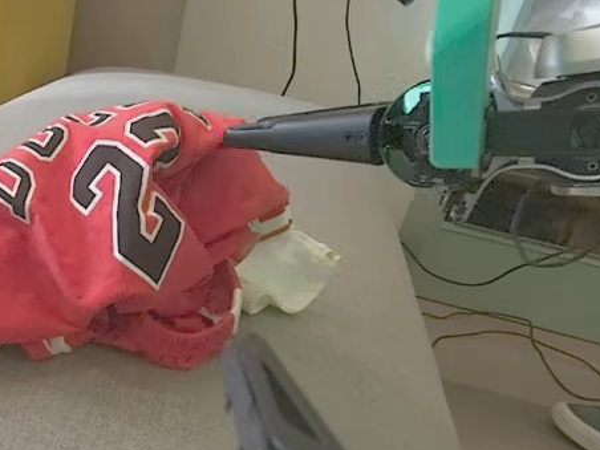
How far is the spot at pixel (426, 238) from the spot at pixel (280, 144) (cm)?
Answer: 111.2cm
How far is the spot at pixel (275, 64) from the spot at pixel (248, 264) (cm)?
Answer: 113.8cm
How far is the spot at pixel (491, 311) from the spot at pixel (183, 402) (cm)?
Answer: 123.3cm
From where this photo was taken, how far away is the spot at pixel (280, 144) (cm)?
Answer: 36.4cm
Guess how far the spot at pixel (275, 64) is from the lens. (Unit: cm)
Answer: 150.0cm
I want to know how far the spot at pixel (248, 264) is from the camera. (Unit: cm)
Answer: 42.7cm
